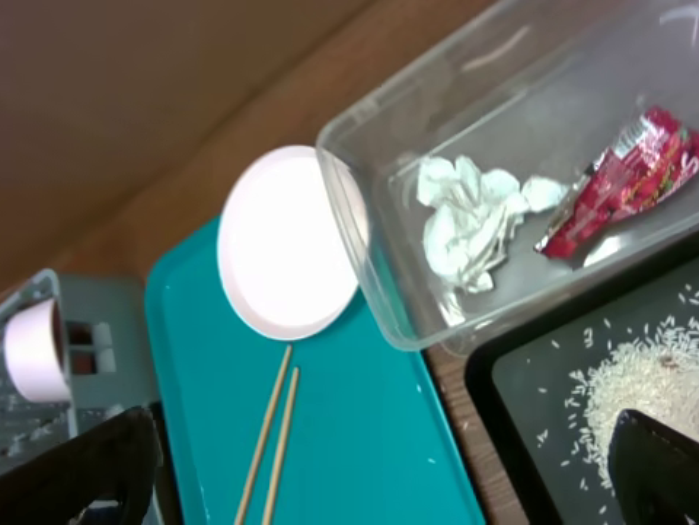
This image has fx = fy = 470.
Measure the width of the red shiny wrapper from the image. [centimetres]
=> About 4.6 centimetres
How long would the red shiny wrapper be if I held it up to a ruler (centimetres)?
=> About 13.0 centimetres
What's the z-distance of the red shiny wrapper from the camera (centimetres)?
=> About 33.6 centimetres
